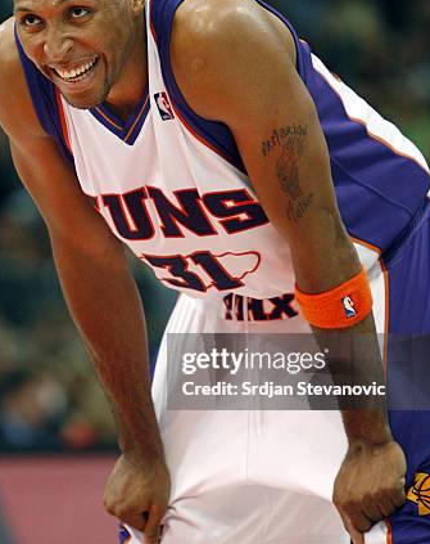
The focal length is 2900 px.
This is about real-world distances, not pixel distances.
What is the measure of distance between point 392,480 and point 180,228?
0.89 m

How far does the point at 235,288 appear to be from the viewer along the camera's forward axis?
297 inches

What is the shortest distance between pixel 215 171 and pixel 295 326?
823 mm

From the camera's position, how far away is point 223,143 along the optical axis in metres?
6.83

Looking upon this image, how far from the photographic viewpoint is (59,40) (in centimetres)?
656

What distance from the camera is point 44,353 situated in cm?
1620

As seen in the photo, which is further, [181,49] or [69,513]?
[69,513]

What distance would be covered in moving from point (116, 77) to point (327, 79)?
781 mm

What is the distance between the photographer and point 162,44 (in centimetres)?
673

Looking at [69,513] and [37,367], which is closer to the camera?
[69,513]

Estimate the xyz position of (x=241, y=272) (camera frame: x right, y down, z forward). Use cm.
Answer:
(7, 0, 736)

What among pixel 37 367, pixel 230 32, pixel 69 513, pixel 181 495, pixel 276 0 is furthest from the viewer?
pixel 276 0

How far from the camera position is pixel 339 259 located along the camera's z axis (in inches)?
267

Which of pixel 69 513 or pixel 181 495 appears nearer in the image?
pixel 181 495

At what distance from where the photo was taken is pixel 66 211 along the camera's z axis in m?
7.81

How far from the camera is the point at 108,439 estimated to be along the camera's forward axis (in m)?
14.3

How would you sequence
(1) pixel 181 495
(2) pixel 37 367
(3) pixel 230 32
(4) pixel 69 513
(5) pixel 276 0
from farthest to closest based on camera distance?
(5) pixel 276 0 > (2) pixel 37 367 > (4) pixel 69 513 > (1) pixel 181 495 > (3) pixel 230 32

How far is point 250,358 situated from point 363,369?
38.9 inches

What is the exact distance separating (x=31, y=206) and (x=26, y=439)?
5696 millimetres

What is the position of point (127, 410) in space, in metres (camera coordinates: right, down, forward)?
(-0.24, 0.38, 7.97)

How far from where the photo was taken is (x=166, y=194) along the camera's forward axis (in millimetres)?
7099

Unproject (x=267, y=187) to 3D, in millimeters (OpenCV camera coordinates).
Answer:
(122, -196, 6711)

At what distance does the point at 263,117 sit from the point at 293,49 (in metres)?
0.42
